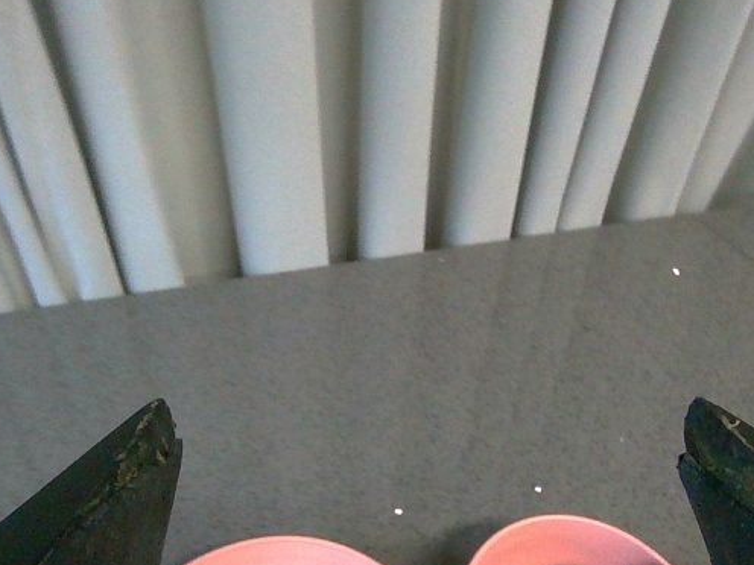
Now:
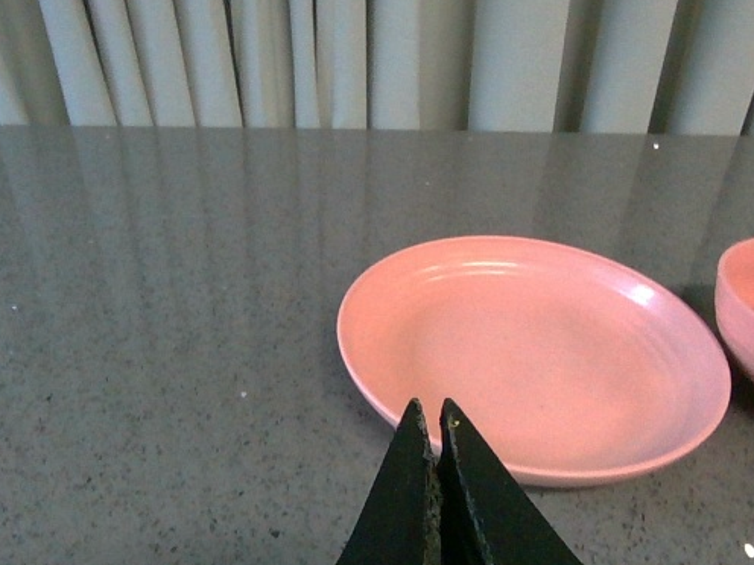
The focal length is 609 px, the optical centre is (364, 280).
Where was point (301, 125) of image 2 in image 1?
[43, 303]
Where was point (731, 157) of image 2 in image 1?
[501, 280]
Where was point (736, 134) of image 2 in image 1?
[506, 239]
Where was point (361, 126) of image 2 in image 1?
[116, 292]
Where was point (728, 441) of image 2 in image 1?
out of view
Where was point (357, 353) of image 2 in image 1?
out of view
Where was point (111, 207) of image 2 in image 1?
out of view
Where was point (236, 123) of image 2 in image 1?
out of view
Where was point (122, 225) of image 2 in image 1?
out of view
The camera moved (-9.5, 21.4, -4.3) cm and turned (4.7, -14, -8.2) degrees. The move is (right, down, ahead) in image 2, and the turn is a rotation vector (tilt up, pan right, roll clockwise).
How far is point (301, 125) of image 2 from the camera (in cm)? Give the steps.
In image 1: (43, 303)
Lens distortion: small
Without the rotation = (43, 303) rotated by (-4.7, 14, 8.2) degrees = (210, 317)
Shift in y = 317 − 125 = 192 px
Pixels from centre = 317 − 280 = 37 px
Depth = (focal length × move down − pixels from centre × move ahead) ÷ shift = (609 × 21.4 − 37 × (-4.3)) ÷ 192 = (13032.6 − (-159.1)) ÷ 192 = 13191.7 ÷ 192 = 68.7 cm
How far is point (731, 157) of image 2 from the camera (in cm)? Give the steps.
In image 1: (501, 280)
Lens distortion: small
Without the rotation = (501, 280) rotated by (-4.7, 14, 8.2) degrees = (665, 365)
Shift in y = 365 − 157 = 208 px
Pixels from centre = 365 − 280 = 85 px
Depth = (focal length × move down − pixels from centre × move ahead) ÷ shift = (609 × 21.4 − 85 × (-4.3)) ÷ 208 = (13032.6 − (-365.5)) ÷ 208 = 13398.1 ÷ 208 = 64.4 cm
